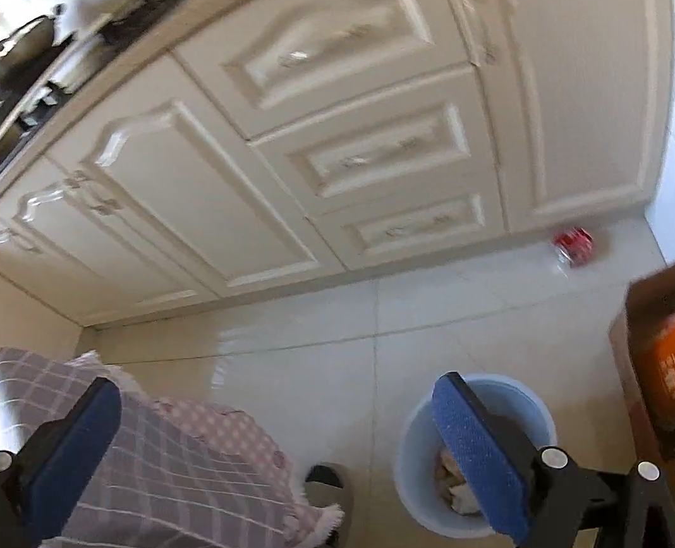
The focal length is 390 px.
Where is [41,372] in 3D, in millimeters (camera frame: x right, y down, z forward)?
(-326, 114, 334)

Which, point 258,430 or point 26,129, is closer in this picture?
point 258,430

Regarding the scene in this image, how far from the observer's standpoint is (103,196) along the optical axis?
762 millimetres

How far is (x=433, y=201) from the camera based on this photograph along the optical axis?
77.5 centimetres

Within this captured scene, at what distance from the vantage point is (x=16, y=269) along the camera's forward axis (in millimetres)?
1056

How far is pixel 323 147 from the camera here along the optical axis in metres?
0.663

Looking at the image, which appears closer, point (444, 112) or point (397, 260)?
point (444, 112)

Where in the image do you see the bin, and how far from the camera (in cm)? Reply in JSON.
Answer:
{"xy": [419, 487], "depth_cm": 57.4}

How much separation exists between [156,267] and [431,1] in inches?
37.01

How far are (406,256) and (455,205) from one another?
20.4cm

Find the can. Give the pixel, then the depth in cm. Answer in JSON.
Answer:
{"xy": [574, 246], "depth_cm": 80.0}

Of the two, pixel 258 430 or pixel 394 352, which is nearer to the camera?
pixel 258 430

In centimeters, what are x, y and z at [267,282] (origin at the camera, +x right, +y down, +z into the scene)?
(-19.1, 2.2, 106.2)

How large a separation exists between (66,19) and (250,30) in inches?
36.74

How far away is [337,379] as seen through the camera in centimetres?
94.8

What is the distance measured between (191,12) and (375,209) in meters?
0.516

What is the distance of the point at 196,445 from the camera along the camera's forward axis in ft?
1.488

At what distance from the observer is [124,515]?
0.713 feet

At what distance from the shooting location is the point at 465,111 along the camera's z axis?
1.918ft
